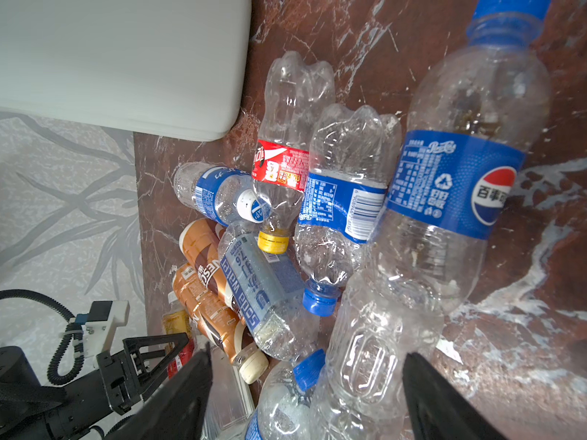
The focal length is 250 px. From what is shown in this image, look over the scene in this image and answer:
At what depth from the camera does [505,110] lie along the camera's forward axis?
10.7 centimetres

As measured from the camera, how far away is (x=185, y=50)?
10.46 inches

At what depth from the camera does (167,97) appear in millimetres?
270

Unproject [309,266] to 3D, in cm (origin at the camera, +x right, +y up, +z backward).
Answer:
(1.4, -3.7, -21.1)

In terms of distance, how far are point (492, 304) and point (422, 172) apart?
0.313 ft

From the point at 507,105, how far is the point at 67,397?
0.490 m

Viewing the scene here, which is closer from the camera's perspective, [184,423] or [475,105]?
[184,423]

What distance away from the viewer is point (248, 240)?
0.823ft

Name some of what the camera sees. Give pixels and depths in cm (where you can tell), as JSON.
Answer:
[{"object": "clear unlabelled bottle", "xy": [376, 343]}, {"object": "Pepsi bottle", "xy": [456, 182], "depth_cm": 11.3}]

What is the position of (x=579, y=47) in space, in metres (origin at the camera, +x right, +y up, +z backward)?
(0.147, 0.083, -0.122)

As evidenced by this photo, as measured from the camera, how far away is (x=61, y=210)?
2.110 ft

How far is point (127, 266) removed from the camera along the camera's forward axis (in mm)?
715

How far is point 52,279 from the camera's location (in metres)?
0.613

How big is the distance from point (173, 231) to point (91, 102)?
310 millimetres

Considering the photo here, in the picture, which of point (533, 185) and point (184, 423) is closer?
point (184, 423)

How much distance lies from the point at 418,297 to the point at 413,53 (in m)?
0.164

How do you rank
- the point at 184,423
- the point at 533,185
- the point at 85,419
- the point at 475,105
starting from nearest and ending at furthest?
the point at 184,423
the point at 475,105
the point at 533,185
the point at 85,419

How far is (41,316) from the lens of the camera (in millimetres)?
588
